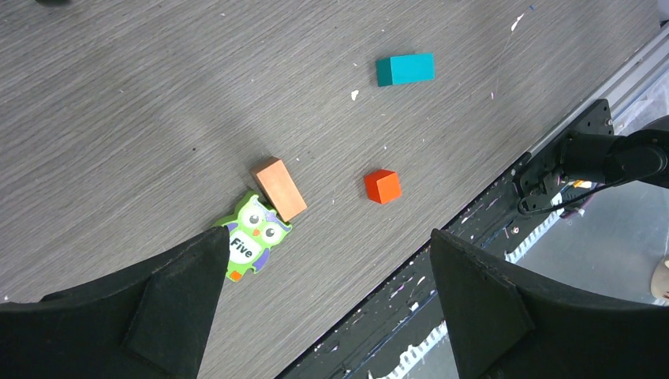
Q1. Measuring each object's horizontal distance from the right edge of the image, which is closer, the orange brick at (278, 188) or the red cube at (382, 186)? Answer in JSON.
A1. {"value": "the red cube"}

Q2. If this image were shown on a transparent display and viewed from its front, is the red cube at (382, 186) to the left or right of the green owl? Answer in JSON.
A2. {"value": "right"}

Q3. If a robot that mixes up left and right were told to grab the one on the left in this view, which of the green owl or the teal block at (405, 69) would it grab? Answer in JSON.
A3. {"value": "the teal block"}

Q4. If the teal block at (405, 69) and the orange brick at (278, 188) were packed in a box in reverse order from how the photo shows them, which side would the orange brick at (278, 188) be on, left or right? Answer in JSON.
A4. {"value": "right"}

